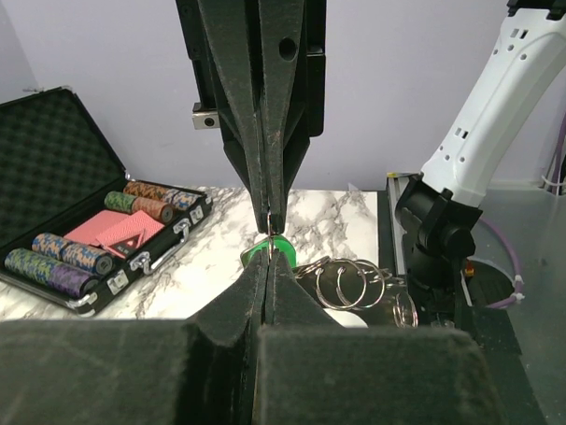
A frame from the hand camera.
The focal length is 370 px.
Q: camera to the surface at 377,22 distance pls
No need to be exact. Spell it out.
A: twenty-four inches
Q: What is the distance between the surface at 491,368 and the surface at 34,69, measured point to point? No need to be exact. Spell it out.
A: thirty-eight inches
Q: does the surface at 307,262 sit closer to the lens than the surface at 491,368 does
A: no
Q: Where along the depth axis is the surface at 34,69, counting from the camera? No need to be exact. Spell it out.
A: thirty inches
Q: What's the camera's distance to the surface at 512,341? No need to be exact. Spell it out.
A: sixteen inches
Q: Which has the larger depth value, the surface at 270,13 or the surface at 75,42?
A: the surface at 75,42
